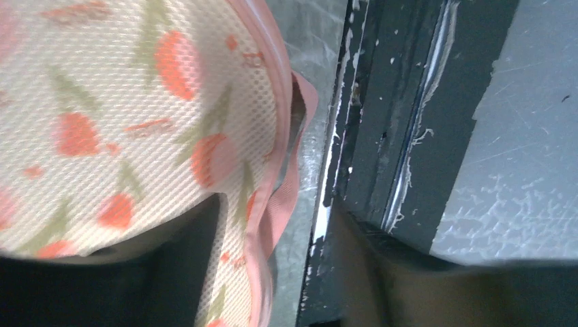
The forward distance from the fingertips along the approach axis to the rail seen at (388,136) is 6.8 centimetres.
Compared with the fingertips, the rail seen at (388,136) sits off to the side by 7.7 centimetres right.
